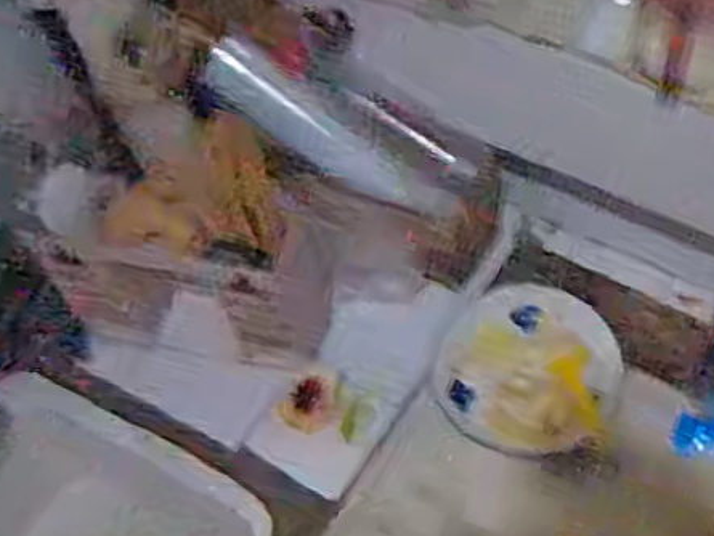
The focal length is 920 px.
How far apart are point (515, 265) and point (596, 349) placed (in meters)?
0.128

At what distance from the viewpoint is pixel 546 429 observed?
0.864 metres

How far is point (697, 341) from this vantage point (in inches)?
33.32

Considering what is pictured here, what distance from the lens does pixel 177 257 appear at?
90.5cm

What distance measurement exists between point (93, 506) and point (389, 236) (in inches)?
15.11

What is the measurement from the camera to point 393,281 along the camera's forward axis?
38.00 inches

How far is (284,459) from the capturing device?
37.00 inches

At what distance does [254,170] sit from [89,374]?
243 mm

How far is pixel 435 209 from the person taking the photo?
94.6cm

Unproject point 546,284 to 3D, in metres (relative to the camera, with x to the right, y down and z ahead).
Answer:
(0.195, 0.018, 0.930)

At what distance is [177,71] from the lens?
875 mm

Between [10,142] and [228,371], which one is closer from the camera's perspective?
[10,142]

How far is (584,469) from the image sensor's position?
84.7 centimetres

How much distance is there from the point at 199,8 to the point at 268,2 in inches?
2.27

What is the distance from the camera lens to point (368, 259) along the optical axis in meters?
0.955

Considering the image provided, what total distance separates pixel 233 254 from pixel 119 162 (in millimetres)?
129

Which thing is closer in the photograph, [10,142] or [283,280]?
[10,142]

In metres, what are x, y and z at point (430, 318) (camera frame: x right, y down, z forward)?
(0.080, 0.055, 0.964)

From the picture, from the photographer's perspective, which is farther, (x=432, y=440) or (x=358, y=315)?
(x=358, y=315)

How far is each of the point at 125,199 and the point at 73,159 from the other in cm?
5.2

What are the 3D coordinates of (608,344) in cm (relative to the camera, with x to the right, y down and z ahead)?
(24.8, 7.5, 87.4)
